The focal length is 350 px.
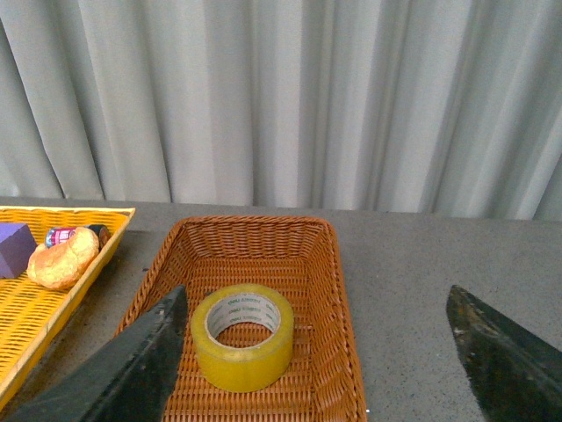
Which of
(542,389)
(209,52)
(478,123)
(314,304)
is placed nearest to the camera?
(542,389)

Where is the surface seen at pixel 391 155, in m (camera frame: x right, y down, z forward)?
(0.217, -0.119, 0.690)

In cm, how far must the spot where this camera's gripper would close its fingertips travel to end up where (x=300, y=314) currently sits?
36.6

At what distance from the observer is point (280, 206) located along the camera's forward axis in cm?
73.6

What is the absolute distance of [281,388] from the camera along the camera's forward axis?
36.4 centimetres

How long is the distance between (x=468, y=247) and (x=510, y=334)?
1.959ft

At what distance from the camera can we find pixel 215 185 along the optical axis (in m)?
0.71

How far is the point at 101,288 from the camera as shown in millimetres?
509

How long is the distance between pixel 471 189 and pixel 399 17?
347 mm

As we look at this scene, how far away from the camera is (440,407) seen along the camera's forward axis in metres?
0.35

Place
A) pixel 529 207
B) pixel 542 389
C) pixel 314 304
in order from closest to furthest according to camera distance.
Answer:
pixel 542 389, pixel 314 304, pixel 529 207

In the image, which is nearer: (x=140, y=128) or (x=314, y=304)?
(x=314, y=304)

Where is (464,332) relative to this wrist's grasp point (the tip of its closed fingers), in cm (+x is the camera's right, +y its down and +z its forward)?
(4.0, 0.8, -1.0)

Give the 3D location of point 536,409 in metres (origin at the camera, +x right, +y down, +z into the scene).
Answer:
(0.051, 0.039, 0.070)

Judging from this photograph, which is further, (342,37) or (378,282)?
(342,37)

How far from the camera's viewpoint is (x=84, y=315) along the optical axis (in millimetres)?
463

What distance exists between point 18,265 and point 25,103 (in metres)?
0.31

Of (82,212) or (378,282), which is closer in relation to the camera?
(378,282)

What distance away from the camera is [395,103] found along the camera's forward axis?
644 mm

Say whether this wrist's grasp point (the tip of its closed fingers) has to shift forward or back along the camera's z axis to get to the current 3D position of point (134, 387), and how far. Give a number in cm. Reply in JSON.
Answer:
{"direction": "back", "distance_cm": 2.7}

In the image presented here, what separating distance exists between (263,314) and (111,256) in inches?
12.14

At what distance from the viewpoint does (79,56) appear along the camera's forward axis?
0.60 metres

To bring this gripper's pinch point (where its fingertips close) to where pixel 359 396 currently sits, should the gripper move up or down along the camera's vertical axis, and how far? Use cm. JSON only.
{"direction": "down", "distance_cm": 13.2}

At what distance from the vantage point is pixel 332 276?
1.427ft

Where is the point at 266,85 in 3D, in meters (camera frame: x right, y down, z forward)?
(-0.026, -0.229, 0.618)

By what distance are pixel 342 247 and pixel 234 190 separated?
0.25 m

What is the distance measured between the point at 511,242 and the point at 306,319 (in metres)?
0.43
